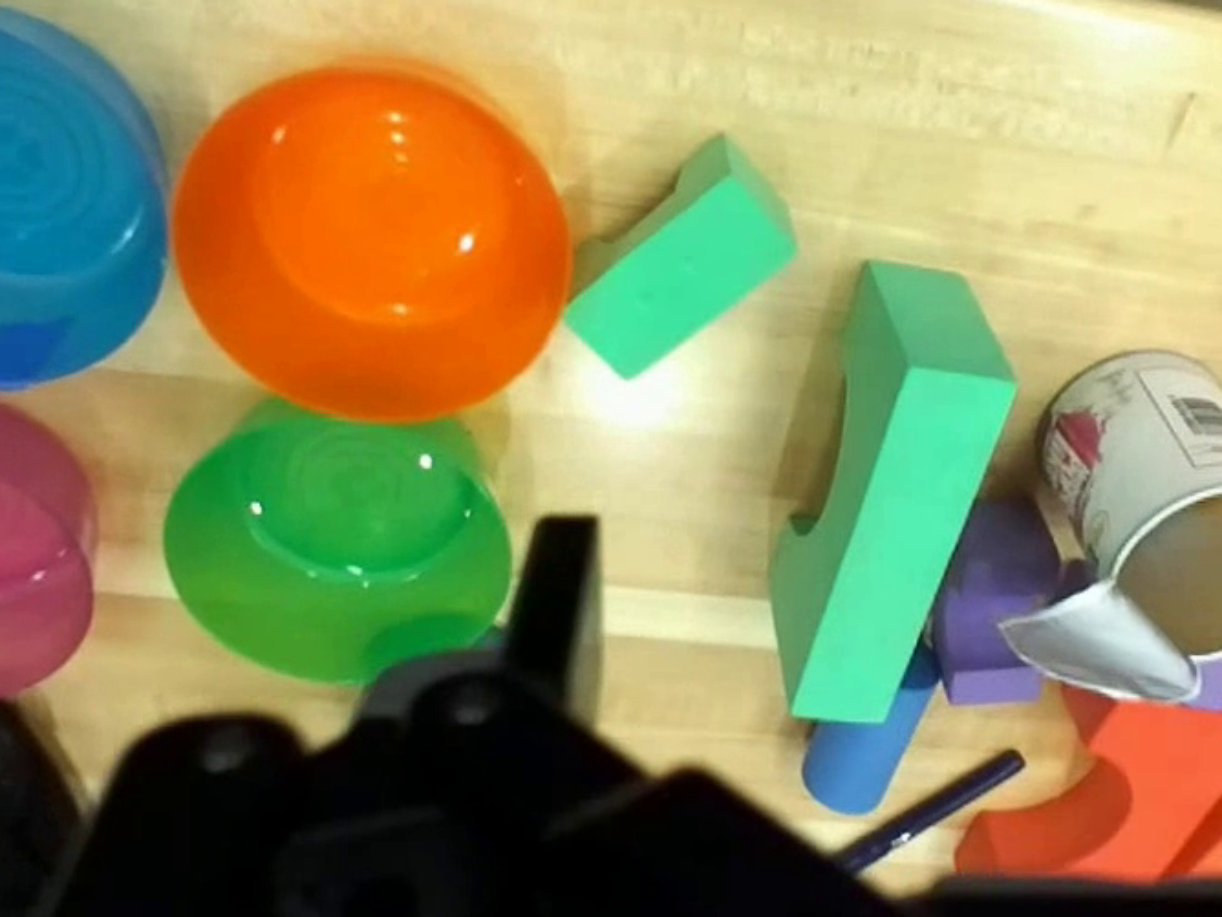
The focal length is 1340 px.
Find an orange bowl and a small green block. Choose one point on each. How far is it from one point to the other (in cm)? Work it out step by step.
Orange bowl: pixel (374, 242), depth ~ 42.9 cm
Small green block: pixel (685, 271), depth ~ 41.8 cm
Gap in the image plane ~ 10.0 cm
Depth gap = 42.9 - 41.8 = 1.1 cm
Distance = sqrt(gap in the image plane**2 + depth gap**2) = sqrt(10.0**2 + 1.1**2) = 10.1 cm
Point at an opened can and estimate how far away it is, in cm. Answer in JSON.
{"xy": [1168, 463], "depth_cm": 43.6}
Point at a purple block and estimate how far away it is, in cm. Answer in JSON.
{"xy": [996, 612], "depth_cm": 48.2}
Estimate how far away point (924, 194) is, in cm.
45.0
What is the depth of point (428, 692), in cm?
11.3
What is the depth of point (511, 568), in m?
0.510
